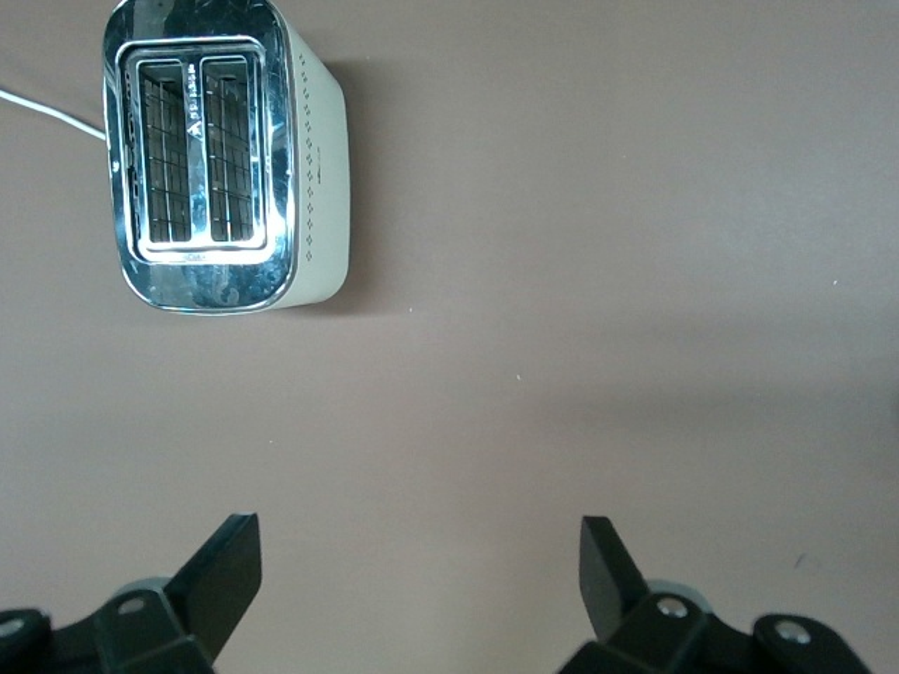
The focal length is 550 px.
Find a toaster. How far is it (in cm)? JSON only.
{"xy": [229, 148], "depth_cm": 46.8}
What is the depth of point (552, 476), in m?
0.610
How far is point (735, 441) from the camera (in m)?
0.590
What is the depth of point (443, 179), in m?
0.585
